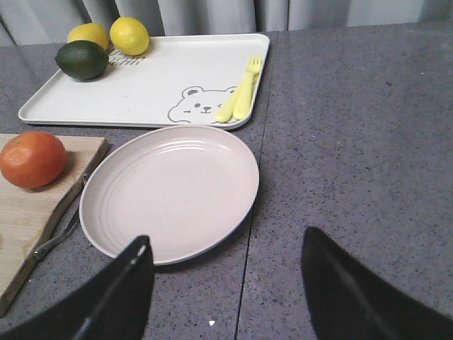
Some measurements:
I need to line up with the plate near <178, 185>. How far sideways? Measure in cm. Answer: The side-to-side move that centers the gripper on the plate near <178, 185> is 5.5 centimetres left.
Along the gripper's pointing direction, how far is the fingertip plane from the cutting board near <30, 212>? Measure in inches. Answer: The cutting board near <30, 212> lies ahead of the gripper tips, along the gripper axis, by 10.1 inches.
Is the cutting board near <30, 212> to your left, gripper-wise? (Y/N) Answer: Y
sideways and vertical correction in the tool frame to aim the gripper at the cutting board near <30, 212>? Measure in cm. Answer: The in-plane displacement from the gripper axis to the cutting board near <30, 212> amounts to 22.1 centimetres left and 12.2 centimetres down.
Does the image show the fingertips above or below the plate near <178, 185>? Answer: In the image, the fingertips are below the plate near <178, 185>.
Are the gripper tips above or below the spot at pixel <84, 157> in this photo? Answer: The gripper tips appear below the spot at pixel <84, 157> in the photo.
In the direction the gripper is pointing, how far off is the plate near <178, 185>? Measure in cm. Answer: Ignoring sideways offset, the plate near <178, 185> is ahead of the fingertips along the gripper's axis by 27.4 centimetres.
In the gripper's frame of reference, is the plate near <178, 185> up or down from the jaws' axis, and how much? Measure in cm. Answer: The TCP, moving up or down in the gripper's frame to center on the plate near <178, 185>, needs to go 9.8 centimetres down.
